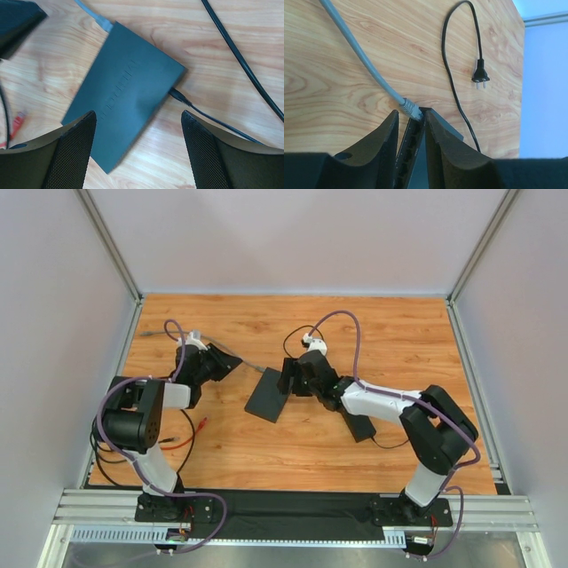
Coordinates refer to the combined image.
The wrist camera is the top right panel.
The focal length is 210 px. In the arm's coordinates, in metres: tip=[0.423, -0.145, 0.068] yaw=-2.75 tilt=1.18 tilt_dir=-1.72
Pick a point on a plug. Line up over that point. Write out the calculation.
Plug: at (408, 106)
Spot straight below the gripper: (358, 113)
Offset right in the picture: about 0.049 m
Offset up in the picture: about 0.007 m
Picture right, in the arm's axes = (cos(yaw), sin(yaw)) = (cos(-2.75), sin(-2.75)) = (-0.924, -0.382)
Picture up, in the arm's axes = (-sin(yaw), cos(yaw)) = (0.382, -0.924)
Move = offset right * picture right + offset up * picture up = 0.049 * (-0.924, -0.382) + 0.007 * (0.382, -0.924) = (-0.043, -0.025) m
New position = tip + move = (0.423, -0.145) + (-0.043, -0.025) = (0.380, -0.170) m
Distance to move = sqrt((-0.043)^2 + (-0.025)^2) = 0.050 m
Lined up already (within 0.02 m)? 0.050 >= 0.02, so no
